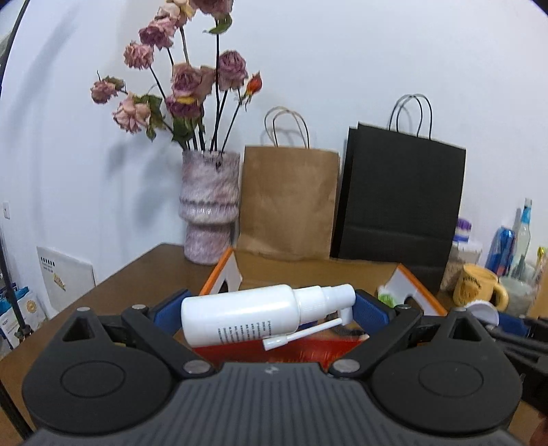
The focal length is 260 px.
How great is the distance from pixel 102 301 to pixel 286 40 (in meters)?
0.672

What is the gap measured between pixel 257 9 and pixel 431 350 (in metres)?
0.731

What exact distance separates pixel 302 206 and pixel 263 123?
0.216 m

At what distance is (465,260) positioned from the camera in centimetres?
46.1

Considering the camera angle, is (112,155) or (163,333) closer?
(163,333)

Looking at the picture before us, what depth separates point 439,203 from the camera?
43.7 cm

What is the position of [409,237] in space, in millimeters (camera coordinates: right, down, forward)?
(275, 17, 463)

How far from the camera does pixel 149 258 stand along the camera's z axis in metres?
0.534

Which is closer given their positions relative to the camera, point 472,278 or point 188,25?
point 472,278

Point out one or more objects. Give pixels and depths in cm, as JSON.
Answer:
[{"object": "spray bottle", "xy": [246, 313], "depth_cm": 11.6}]

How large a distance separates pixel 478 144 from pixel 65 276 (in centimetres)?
147.7

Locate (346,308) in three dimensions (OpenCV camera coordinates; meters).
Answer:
(0.040, 0.044, 0.132)

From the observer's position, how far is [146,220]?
2.184 ft

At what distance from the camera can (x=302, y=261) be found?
46.1cm

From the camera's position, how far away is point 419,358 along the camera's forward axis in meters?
0.056

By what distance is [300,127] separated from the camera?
1.803 ft

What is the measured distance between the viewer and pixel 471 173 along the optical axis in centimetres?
50.9

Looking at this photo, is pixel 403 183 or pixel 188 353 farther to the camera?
pixel 403 183
